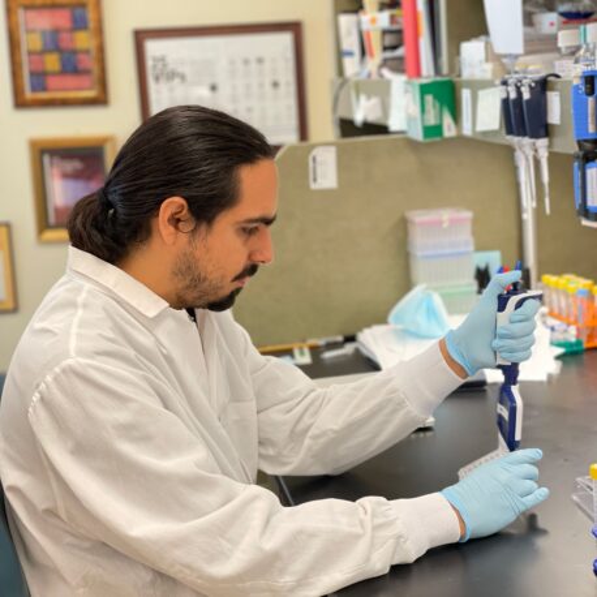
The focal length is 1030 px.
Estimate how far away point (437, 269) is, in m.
2.646
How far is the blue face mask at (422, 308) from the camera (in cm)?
248.6
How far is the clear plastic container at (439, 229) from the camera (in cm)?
263.9
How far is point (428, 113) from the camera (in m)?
2.512
